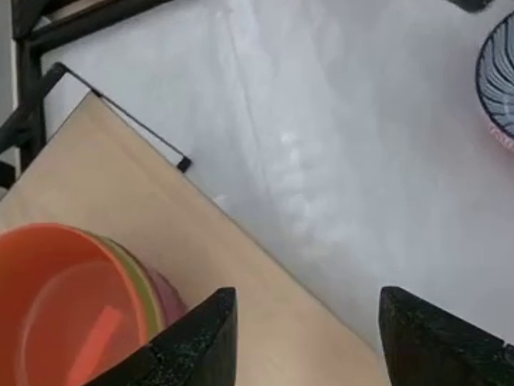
Should a centred tool travel away from or towards the left side of the frame to grab the red-orange bowl at [36, 324]? towards
After a vertical flip (top swapped with bottom), which half of the image would the part of the red-orange bowl at [36, 324] be in, right or left? left
